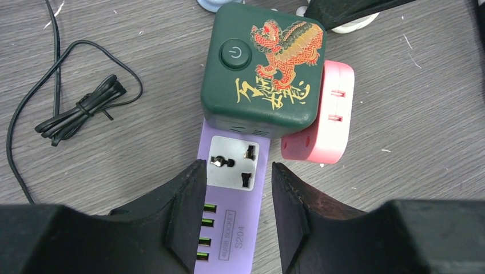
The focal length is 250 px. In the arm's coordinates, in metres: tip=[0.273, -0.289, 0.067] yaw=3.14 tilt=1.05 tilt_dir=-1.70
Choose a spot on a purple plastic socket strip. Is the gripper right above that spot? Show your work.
Purple plastic socket strip: pixel (225, 256)
Going straight down, the gripper lands at: (233, 169)
Error right in the image ≈ -0.004 m
Error up in the image ≈ -0.057 m
Image right, in the arm's axes = (cos(yaw), sin(yaw)) = (cos(3.14), sin(3.14)) = (-1.000, 0.002)
Image up, in the arm's axes = (-sin(yaw), cos(yaw)) = (-0.002, -1.000)
Move = error right · image right + error up · image up = -0.004 · (-1.000, 0.002) + (-0.057) · (-0.002, -1.000) = (0.004, 0.057) m
New position = tip + move = (0.273, -0.289) + (0.004, 0.057) = (0.277, -0.232) m
Distance to move = √(0.004² + 0.057²) = 0.057 m
Lined up (within 0.02 m)? 0.057 ≥ 0.02, so no
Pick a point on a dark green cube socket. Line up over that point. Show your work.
Dark green cube socket: pixel (261, 85)
Going straight down, the gripper lands at: (233, 169)
Error right in the image ≈ 0.002 m
Error up in the image ≈ 0.036 m
Image right, in the arm's axes = (cos(yaw), sin(yaw)) = (cos(3.14), sin(3.14)) = (-1.000, 0.002)
Image up, in the arm's axes = (-sin(yaw), cos(yaw)) = (-0.002, -1.000)
Move = error right · image right + error up · image up = 0.002 · (-1.000, 0.002) + 0.036 · (-0.002, -1.000) = (-0.002, -0.036) m
New position = tip + move = (0.273, -0.289) + (-0.002, -0.036) = (0.271, -0.325) m
Distance to move = √((-0.002)² + (-0.036)²) = 0.036 m
Lined up to begin with (within 0.02 m)? 0.036 ≥ 0.02, so no
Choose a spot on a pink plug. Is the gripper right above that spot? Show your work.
Pink plug: pixel (315, 145)
Going straight down, the gripper lands at: (233, 169)
Error right in the image ≈ 0.032 m
Error up in the image ≈ 0.010 m
Image right, in the arm's axes = (cos(yaw), sin(yaw)) = (cos(3.14), sin(3.14)) = (-1.000, 0.002)
Image up, in the arm's axes = (-sin(yaw), cos(yaw)) = (-0.002, -1.000)
Move = error right · image right + error up · image up = 0.032 · (-1.000, 0.002) + 0.010 · (-0.002, -1.000) = (-0.032, -0.010) m
New position = tip + move = (0.273, -0.289) + (-0.032, -0.010) = (0.241, -0.299) m
Distance to move = √((-0.032)² + (-0.010)²) = 0.034 m
Lined up (within 0.02 m)? 0.034 ≥ 0.02, so no
